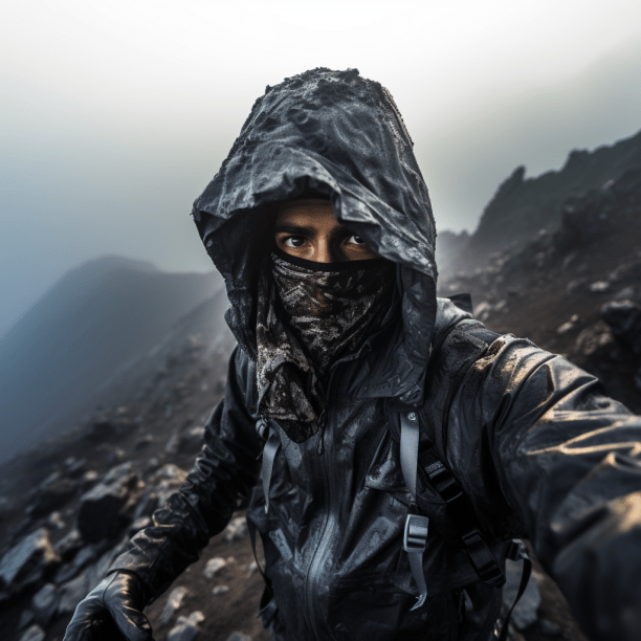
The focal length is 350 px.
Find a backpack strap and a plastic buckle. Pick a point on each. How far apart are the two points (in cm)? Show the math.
Backpack strap: at (438, 474), depth ≈ 45.3 cm
Plastic buckle: at (416, 533), depth ≈ 45.5 cm
Offset in the image plane ≈ 8.1 cm
Depth offset = 45.5 − 45.3 = 0.2 cm
Total distance = √(offset in the image plane² + depth offset²) = √(8.1² + 0.2²) = 8.1 cm
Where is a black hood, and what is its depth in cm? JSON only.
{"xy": [359, 191], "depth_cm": 45.9}
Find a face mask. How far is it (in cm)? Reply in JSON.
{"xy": [313, 330], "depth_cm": 57.1}
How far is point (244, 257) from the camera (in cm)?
60.2
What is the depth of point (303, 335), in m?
0.584
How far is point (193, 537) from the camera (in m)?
0.661
